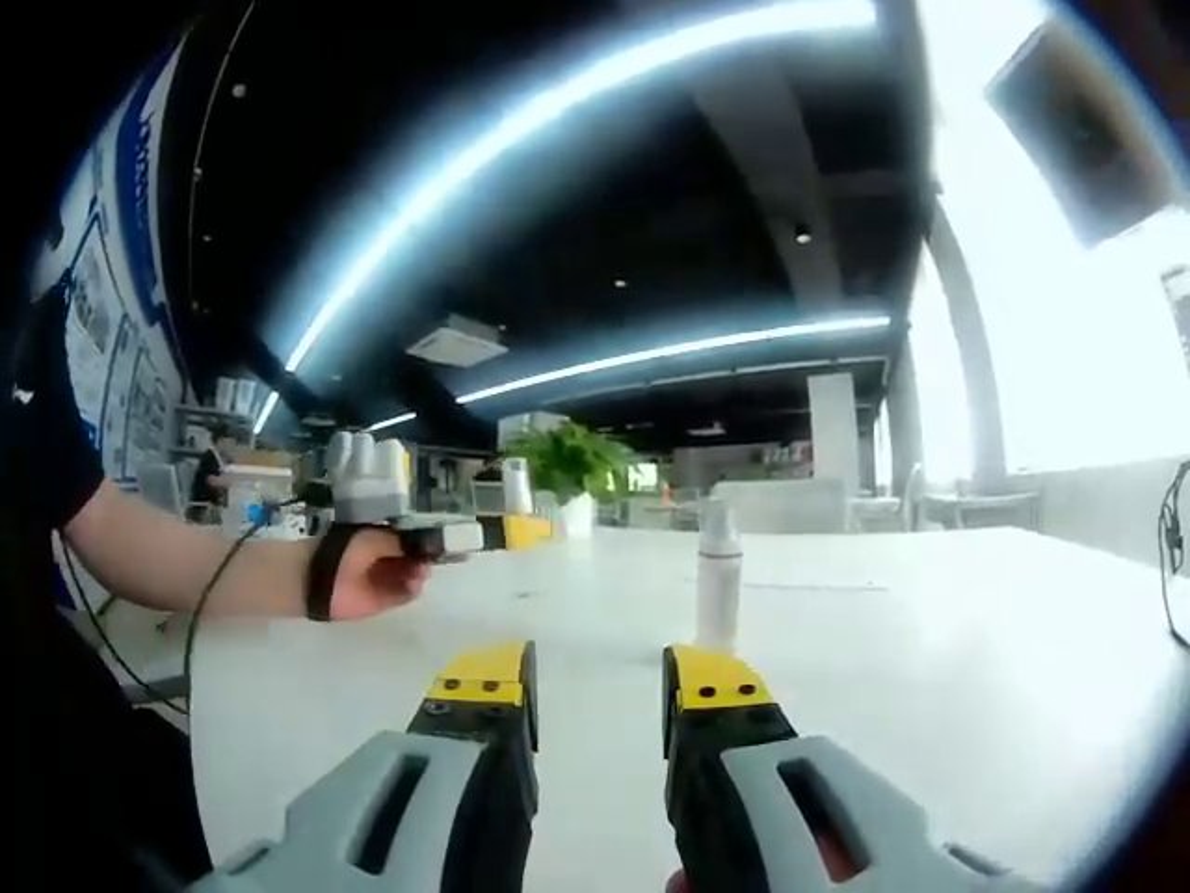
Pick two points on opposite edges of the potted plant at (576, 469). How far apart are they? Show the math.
Real span ≈ 22.4 cm
Opposite edges: (547, 490), (617, 441)
Span in the image = √((617 - 547)² + (490 - 441)²) = 85 px
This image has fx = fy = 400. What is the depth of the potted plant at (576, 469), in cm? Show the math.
Distance from the camera = focal length × real span / span in the image = 400 × 22.4 / 85 = 105.4 cm
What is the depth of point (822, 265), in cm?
269.2
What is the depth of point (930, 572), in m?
0.423
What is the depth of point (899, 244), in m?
2.264
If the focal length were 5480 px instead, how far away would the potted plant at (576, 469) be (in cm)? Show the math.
Distance from the camera = focal length × real span / span in the image = 5480 × 22.4 / 85 = 1444.1 cm
